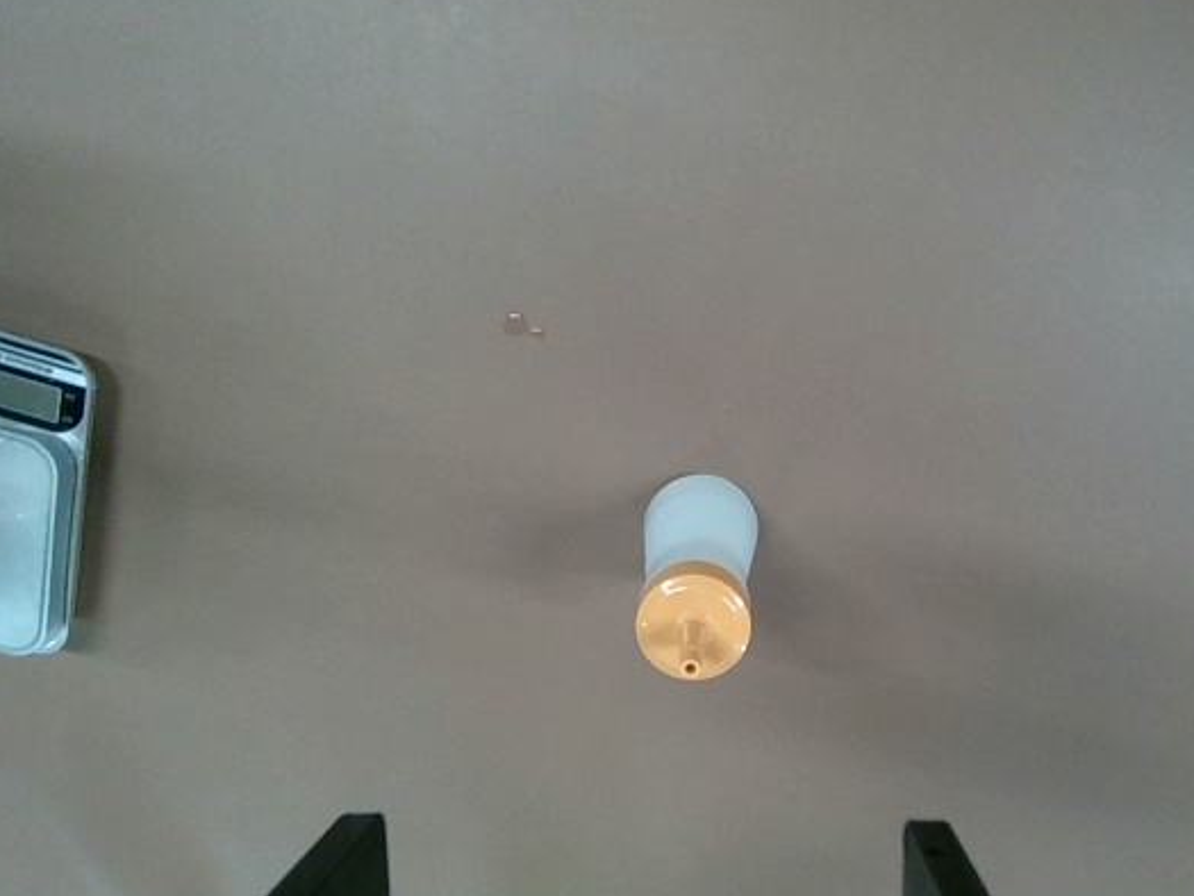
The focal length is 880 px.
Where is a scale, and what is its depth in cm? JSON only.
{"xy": [35, 387], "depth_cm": 52.4}
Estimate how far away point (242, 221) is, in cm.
51.3
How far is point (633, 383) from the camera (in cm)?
53.3
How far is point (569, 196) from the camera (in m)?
0.505
